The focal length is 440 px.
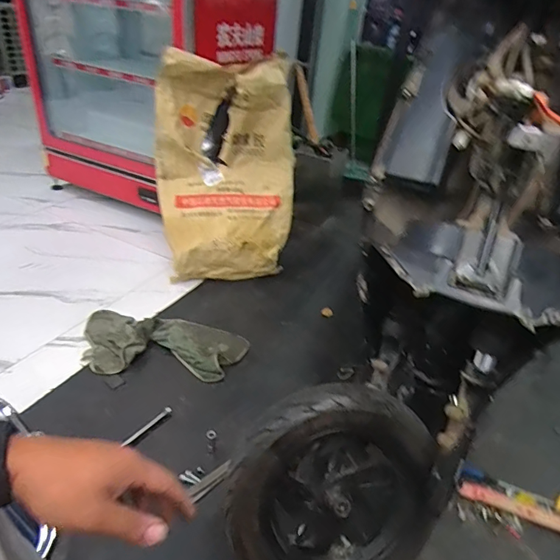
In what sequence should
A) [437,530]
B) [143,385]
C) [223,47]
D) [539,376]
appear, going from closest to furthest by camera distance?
[437,530], [143,385], [539,376], [223,47]

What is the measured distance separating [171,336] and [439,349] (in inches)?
28.81

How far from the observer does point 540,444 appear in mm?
1119

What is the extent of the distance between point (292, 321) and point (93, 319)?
0.613 m

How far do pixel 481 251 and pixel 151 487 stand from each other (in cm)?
53.1

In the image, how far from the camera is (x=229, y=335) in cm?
130.8

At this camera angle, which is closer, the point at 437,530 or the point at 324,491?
the point at 324,491

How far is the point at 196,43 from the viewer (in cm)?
160.6

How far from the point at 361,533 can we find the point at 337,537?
4.4 centimetres

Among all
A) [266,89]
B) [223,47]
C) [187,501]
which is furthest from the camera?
[223,47]

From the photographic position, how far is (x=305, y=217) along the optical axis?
2.034m

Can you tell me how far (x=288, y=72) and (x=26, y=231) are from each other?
1447 mm

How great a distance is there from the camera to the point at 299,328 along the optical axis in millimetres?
1398

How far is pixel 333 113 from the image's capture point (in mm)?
2654

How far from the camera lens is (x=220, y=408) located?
1.127 m

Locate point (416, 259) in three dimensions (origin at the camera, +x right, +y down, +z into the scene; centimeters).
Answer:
(20.2, -3.1, 64.7)

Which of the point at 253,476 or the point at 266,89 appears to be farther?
the point at 266,89

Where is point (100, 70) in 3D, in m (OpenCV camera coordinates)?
(-0.704, -0.819, 1.709)

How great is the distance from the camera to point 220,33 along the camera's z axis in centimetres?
165.8

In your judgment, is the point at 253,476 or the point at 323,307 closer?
the point at 253,476

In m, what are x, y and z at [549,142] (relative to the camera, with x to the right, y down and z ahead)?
(0.365, -0.185, 0.590)

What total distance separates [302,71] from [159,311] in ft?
5.261

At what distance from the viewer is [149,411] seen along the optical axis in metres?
1.080
